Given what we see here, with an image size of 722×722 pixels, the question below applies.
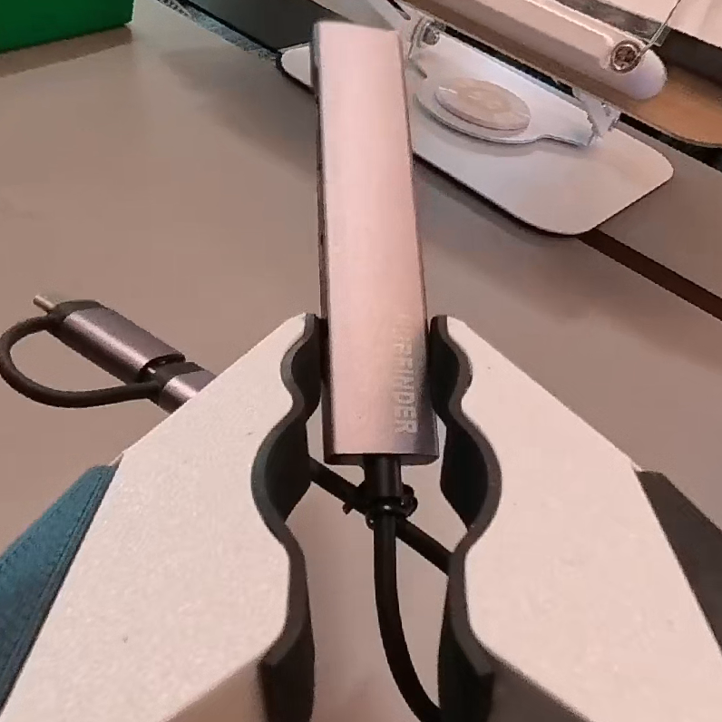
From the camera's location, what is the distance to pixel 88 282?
0.284 m

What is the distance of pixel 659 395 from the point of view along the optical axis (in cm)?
30.8

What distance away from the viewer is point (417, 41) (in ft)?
1.619

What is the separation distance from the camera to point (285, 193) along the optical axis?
14.20 inches

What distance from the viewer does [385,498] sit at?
0.434ft

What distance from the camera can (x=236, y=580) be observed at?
0.254 ft

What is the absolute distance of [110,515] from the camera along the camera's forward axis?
3.38 inches

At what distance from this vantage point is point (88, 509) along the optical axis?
0.285 ft
